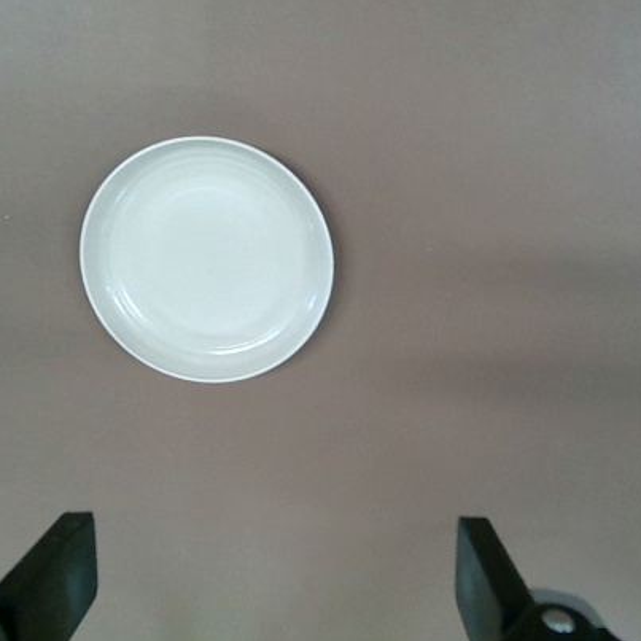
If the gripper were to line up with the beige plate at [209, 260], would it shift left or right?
left

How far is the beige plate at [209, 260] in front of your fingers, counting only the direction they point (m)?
0.351 metres

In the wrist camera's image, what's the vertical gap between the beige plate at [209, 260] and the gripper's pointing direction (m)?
0.058 metres up

